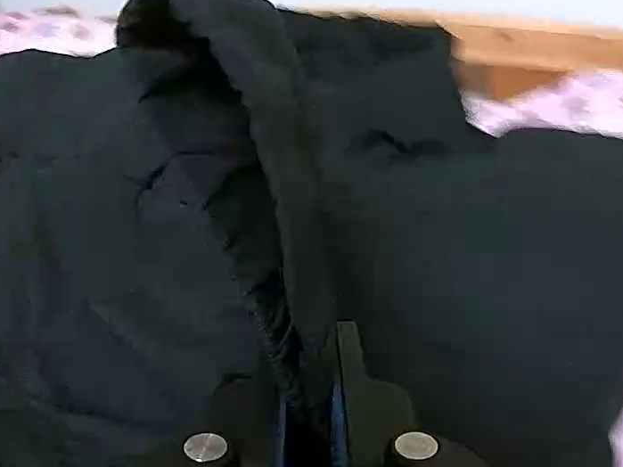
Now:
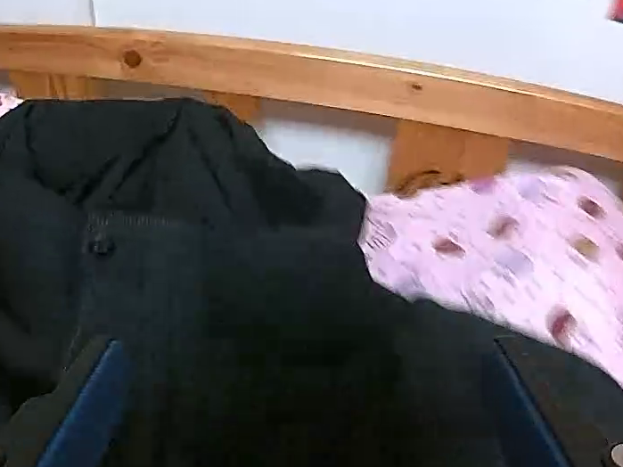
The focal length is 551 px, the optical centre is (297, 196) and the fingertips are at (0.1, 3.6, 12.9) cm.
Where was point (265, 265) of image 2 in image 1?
[379, 90]
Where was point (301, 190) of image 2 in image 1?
[408, 34]
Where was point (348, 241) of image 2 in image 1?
[447, 71]
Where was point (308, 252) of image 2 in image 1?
[415, 78]
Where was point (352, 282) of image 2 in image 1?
[449, 109]
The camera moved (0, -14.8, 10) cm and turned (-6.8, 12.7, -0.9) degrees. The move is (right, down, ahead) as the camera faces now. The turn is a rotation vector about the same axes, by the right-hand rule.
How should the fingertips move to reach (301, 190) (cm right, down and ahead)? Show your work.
In image 1: (408, 34)
Lens distortion: small
With the camera's turn undone = (408, 34) rotated by (6.8, -12.7, 0.9) degrees = (289, -35)
Shift in y = -35 - 190 = -225 px
Pixels from centre = -35 - 196 = -231 px
Depth = (focal length * move down - pixels from centre * move ahead) / shift = (551 * (-14.8) - (-231) * 10) / (-225) = (-8154.8 - (-2310)) / (-225) = -5844.8 / (-225) = 26.0 cm
Right of the camera = (x - centre x) * depth / focal length = (301 - 297) * 26.0 / 551 = 0.2 cm
Down from the camera = (y - centre y) * depth / focal length = (190 - 196) * 26.0 / 551 = -0.3 cm
Offset = (right, down, depth) - fingertips = (0.2, -0.3, 26.0) - (0.1, 3.6, 12.9) = (0.1, -3.9, 13.1) cm
Between the fingers? no
